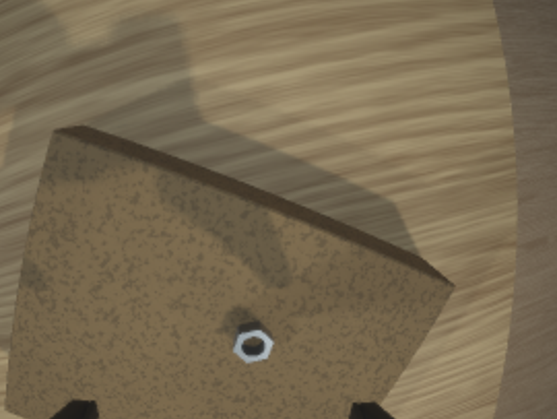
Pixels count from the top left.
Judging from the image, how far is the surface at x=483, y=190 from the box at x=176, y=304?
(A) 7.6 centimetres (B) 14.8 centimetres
(B)

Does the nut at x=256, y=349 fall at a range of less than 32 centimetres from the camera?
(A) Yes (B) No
(A)

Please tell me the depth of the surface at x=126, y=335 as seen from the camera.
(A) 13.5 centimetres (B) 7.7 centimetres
(A)

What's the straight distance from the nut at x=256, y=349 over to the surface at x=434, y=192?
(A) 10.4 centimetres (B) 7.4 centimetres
(A)

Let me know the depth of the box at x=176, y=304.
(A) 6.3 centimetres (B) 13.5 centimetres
(B)

